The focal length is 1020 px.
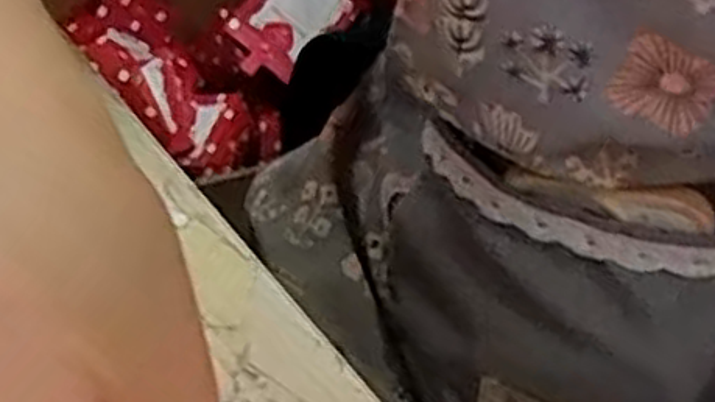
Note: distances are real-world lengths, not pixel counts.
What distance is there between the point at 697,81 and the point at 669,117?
15 mm

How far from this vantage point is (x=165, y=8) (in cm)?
109.4

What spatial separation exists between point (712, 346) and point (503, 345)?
0.072 metres

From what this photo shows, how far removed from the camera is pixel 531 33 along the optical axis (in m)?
0.287

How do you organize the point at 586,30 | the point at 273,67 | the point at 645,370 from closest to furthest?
the point at 586,30
the point at 645,370
the point at 273,67

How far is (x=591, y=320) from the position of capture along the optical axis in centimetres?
36.0

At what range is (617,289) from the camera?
0.354 metres

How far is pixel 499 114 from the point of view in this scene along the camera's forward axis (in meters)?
0.318

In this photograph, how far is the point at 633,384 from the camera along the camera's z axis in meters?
0.362

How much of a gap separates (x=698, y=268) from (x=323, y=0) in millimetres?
790

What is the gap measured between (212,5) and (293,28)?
0.348 feet

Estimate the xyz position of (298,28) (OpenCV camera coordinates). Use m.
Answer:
(-0.063, -0.183, 1.077)

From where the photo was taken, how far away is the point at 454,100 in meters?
0.335

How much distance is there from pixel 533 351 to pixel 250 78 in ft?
2.429

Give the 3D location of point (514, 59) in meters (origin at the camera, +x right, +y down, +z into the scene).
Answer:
(0.046, -0.041, 0.297)

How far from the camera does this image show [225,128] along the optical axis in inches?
41.97

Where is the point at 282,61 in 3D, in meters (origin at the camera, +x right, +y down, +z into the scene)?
(-0.080, -0.149, 1.078)

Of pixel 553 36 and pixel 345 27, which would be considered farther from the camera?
pixel 345 27

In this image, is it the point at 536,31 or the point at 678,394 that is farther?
the point at 678,394

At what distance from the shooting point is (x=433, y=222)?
39.3cm

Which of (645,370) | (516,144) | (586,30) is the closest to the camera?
(586,30)

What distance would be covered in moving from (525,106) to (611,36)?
37 millimetres

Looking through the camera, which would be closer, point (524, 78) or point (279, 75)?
point (524, 78)
